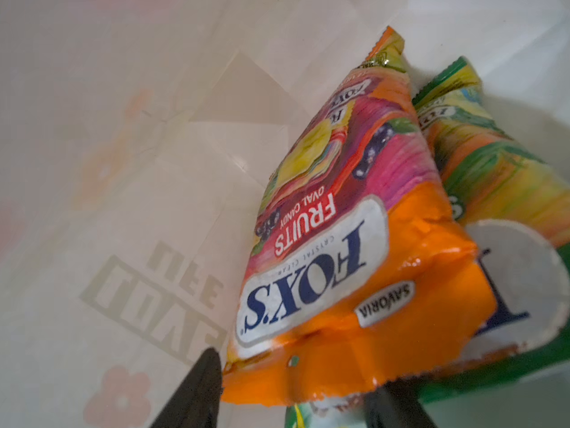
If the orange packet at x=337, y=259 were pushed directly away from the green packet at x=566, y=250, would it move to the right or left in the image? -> left
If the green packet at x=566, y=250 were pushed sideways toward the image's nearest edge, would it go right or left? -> right
